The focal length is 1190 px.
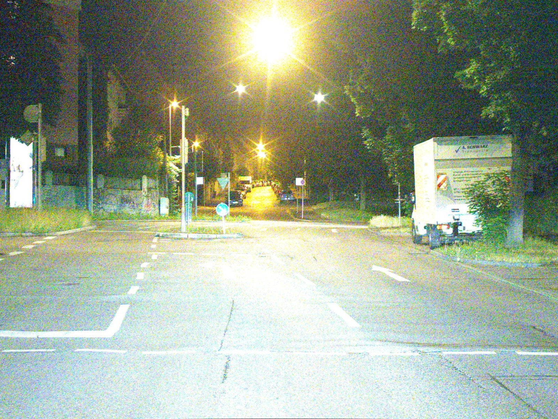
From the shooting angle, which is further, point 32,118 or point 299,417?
point 32,118

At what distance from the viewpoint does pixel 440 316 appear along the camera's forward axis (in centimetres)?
1543

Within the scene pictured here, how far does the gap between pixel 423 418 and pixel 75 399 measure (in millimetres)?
2598

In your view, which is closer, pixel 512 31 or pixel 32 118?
pixel 512 31

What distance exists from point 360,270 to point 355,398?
1540cm

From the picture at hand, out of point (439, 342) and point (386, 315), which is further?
point (386, 315)

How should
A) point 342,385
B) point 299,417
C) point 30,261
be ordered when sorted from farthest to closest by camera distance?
point 30,261 → point 342,385 → point 299,417

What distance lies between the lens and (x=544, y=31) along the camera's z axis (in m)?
29.2

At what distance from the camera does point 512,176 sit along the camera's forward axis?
97.4 ft

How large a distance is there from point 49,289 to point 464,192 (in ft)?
51.3

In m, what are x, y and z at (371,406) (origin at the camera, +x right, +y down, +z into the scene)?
(0.68, 1.42, 8.69)

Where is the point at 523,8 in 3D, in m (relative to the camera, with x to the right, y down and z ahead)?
(5.33, -4.35, 26.05)

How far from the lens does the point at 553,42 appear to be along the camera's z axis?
2634 cm

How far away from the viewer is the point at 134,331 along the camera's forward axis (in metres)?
13.1

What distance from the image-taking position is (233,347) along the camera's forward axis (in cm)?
1200

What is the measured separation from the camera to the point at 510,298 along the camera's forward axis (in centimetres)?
1809

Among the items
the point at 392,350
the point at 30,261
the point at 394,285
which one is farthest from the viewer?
the point at 30,261

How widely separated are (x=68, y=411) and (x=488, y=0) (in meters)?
19.0

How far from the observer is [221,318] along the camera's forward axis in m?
14.6

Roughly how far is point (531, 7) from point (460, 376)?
1700 cm

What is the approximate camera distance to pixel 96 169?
69380 mm

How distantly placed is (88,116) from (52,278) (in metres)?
53.7

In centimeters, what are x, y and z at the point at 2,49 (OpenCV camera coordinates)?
(-1161, -670, 5022)
